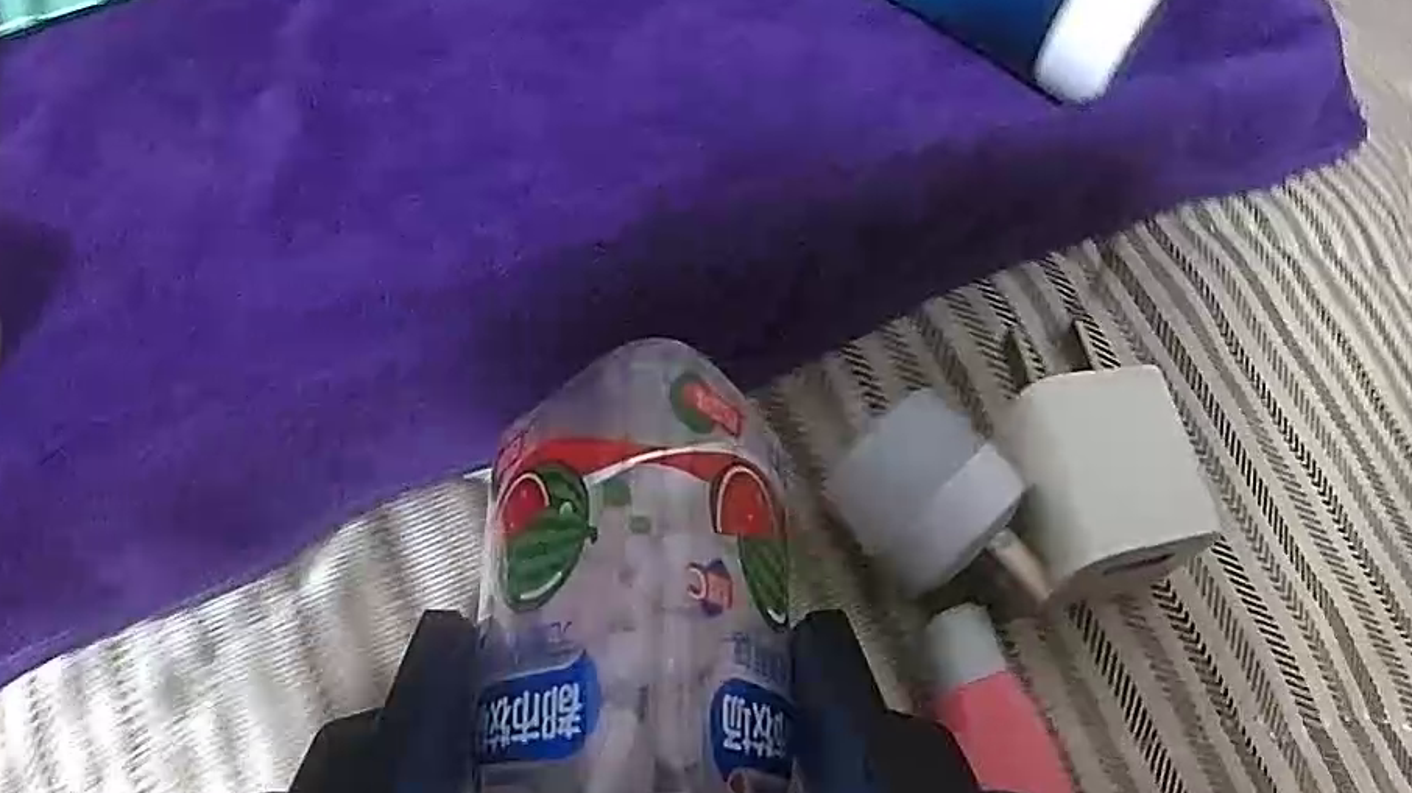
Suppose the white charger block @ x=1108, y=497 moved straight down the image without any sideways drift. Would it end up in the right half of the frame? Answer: yes
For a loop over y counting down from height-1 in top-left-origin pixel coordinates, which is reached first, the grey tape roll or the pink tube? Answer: the pink tube
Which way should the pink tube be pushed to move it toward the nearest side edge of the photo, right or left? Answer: right
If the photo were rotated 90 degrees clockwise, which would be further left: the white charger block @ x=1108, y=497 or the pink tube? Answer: the pink tube
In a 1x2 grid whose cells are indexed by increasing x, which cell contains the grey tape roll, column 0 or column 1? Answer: column 1
